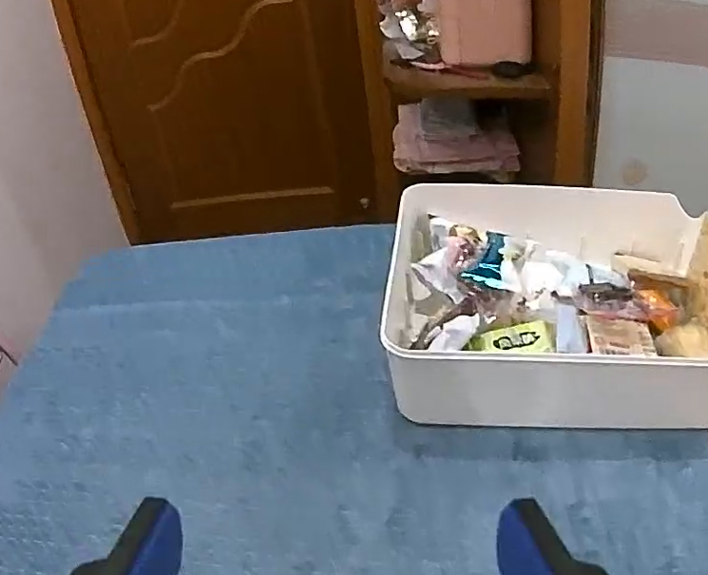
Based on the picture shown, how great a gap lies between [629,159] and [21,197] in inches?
54.80

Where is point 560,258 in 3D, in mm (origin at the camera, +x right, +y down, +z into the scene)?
(195, -30, 528)

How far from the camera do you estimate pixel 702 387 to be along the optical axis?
1.204 feet

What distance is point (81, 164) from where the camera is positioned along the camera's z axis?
5.229ft

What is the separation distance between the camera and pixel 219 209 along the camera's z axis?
1.83 meters

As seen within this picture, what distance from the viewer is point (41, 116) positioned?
138.4 centimetres

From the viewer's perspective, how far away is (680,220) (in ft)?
1.77

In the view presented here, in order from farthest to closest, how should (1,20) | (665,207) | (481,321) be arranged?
(1,20)
(665,207)
(481,321)

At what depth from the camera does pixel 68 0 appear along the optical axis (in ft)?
4.60

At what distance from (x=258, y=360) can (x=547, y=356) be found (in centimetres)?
26.5

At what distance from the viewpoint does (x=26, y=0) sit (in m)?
1.26

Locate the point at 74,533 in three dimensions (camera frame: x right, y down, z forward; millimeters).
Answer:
(-219, 187, 386)

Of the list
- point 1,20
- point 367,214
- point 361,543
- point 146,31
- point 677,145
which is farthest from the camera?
point 367,214

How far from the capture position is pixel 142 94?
1.60 metres

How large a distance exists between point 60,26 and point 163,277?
1.27m

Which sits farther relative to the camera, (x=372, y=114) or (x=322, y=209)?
(x=322, y=209)

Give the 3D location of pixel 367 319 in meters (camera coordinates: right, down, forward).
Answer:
(0.013, 0.031, 0.557)

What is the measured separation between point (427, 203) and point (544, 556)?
508 mm

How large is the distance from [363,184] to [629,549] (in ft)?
4.99

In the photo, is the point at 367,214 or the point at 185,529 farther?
the point at 367,214

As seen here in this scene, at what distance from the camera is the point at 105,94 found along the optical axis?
159.8cm

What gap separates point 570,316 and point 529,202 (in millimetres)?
155

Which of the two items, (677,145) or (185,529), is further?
(677,145)
